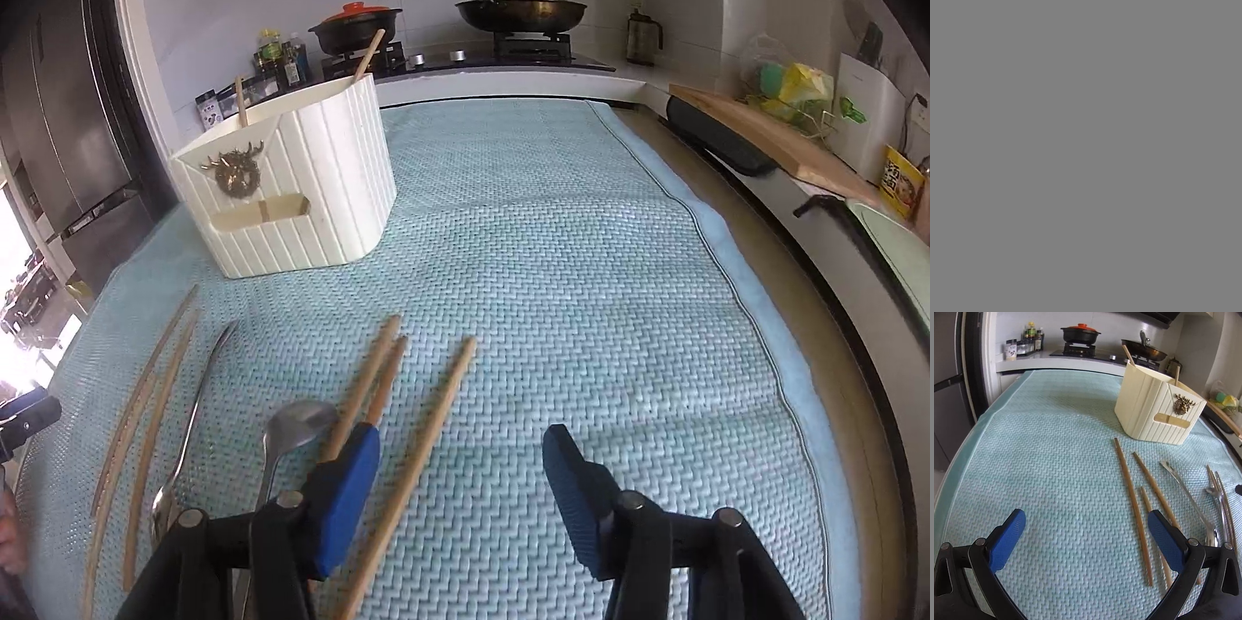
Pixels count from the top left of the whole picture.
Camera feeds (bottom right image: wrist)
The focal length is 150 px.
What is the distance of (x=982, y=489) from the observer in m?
0.152

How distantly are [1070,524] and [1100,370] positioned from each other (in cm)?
64.6

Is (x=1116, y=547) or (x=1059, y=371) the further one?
(x=1059, y=371)

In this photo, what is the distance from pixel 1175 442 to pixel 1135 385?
0.154 m

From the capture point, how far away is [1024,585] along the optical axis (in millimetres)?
95

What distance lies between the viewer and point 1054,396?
1.123 feet

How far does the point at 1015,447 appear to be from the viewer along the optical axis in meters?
0.209

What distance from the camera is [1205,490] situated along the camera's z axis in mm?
213

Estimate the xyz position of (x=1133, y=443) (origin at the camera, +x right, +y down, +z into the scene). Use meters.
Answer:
(0.085, -0.042, 0.261)

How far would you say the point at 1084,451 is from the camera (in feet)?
0.736

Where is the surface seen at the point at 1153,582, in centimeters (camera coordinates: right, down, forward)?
(7.2, 12.7, 11.0)

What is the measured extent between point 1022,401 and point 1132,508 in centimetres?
33.2

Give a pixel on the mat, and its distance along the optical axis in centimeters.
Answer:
(1044, 478), 18.2 centimeters

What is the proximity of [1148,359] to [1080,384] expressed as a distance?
2.051ft

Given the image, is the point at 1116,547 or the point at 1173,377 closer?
the point at 1116,547

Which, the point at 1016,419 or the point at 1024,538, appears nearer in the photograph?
the point at 1024,538

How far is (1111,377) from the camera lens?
0.541 m

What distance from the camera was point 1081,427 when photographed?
0.263 m
